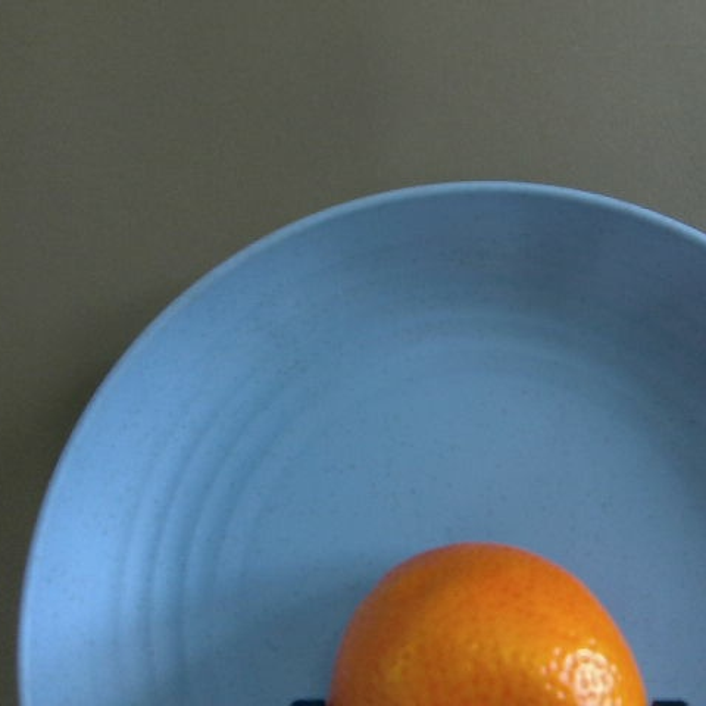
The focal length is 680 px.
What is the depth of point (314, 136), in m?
0.205
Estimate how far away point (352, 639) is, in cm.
13.6
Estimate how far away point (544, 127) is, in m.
0.199
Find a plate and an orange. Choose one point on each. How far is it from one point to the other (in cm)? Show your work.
Plate: at (397, 369), depth ≈ 19.1 cm
Orange: at (491, 634), depth ≈ 12.4 cm
Offset in the image plane ≈ 5.0 cm
Depth offset = 19.1 - 12.4 = 6.7 cm
Total distance = √(offset in the image plane² + depth offset²) = √(5.0² + 6.7²) = 8.4 cm
